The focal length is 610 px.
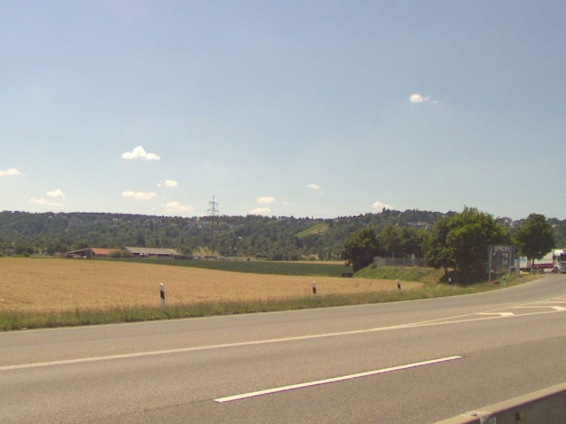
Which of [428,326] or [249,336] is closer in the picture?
[249,336]

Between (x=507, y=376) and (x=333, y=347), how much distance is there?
3.68m

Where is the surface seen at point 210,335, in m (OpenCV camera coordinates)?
(-1.62, 2.67, 13.49)

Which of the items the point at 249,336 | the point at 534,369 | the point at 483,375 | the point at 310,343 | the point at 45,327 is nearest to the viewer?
the point at 483,375

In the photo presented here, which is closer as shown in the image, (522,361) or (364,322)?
(522,361)

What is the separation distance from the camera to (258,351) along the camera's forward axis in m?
11.1

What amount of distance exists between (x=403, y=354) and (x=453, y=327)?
592 centimetres

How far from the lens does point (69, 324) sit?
615 inches

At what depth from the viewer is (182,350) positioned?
1099cm

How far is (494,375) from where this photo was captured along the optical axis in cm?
912

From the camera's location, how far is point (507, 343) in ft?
43.0

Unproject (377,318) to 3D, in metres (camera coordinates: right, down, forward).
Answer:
(2.84, 3.16, 19.17)

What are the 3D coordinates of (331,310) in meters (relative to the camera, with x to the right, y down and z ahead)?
(1.71, 3.42, 22.27)

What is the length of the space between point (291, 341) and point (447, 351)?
3.00 meters

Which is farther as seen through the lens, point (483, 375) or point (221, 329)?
point (221, 329)

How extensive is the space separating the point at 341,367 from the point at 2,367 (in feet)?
17.1

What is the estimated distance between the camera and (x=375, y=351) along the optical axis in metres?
11.5

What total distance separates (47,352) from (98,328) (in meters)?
4.48

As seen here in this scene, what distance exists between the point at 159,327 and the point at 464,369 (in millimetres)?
7912

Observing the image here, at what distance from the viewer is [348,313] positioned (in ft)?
70.3

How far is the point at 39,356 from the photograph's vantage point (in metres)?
9.80

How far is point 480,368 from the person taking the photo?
971 centimetres

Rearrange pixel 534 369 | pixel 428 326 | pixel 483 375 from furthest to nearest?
pixel 428 326, pixel 534 369, pixel 483 375
